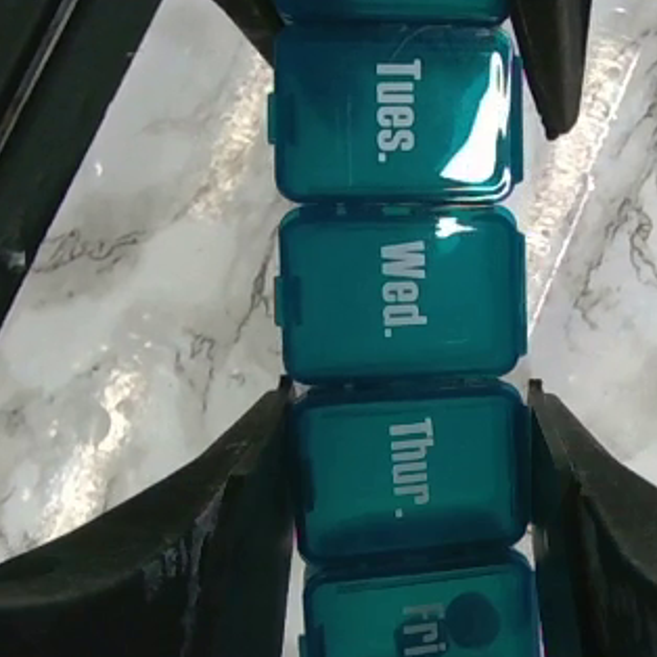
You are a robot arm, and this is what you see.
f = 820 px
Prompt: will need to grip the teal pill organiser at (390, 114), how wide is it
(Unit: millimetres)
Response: 28 millimetres

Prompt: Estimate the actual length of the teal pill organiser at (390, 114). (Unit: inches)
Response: 1.6 inches

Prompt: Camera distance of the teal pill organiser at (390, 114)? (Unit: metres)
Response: 0.131 metres

